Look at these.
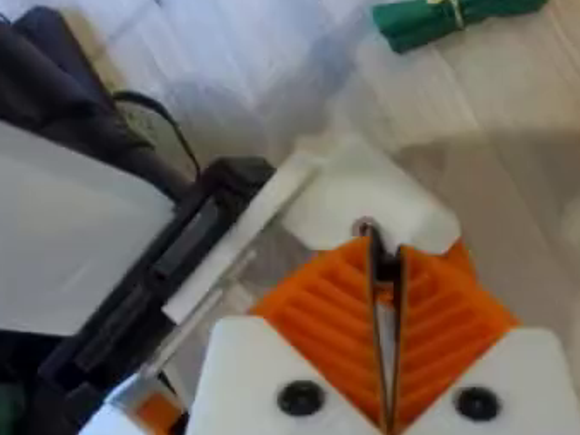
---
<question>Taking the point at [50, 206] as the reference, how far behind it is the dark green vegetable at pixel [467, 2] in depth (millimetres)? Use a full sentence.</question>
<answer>The depth gap between the point at [50, 206] and the farther dark green vegetable at pixel [467, 2] is 156 mm.</answer>
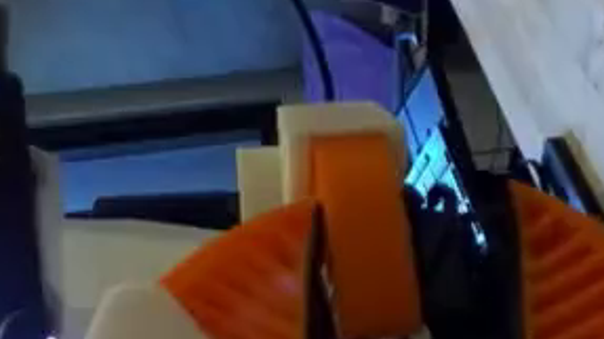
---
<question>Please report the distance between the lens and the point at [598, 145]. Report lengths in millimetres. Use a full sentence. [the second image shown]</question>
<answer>The point at [598, 145] lies at roughly 429 mm from the camera.</answer>
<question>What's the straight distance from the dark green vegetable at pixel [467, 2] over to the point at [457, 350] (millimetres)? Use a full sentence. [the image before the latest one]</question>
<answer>distance from the dark green vegetable at pixel [467, 2] to the point at [457, 350] is roughly 252 mm</answer>
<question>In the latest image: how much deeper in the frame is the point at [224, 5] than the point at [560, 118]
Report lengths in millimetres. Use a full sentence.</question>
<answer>Measured from the camera, the point at [224, 5] sits behind the point at [560, 118] by 3390 mm.</answer>
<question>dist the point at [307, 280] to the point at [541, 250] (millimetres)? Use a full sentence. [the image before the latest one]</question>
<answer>The segment joining the point at [307, 280] and the point at [541, 250] has a length of 242 mm.</answer>
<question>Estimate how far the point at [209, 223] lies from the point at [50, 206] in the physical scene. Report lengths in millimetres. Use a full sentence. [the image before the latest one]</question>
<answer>Measured in 3D, the distance from the point at [50, 206] to the point at [209, 223] is 47 mm.</answer>
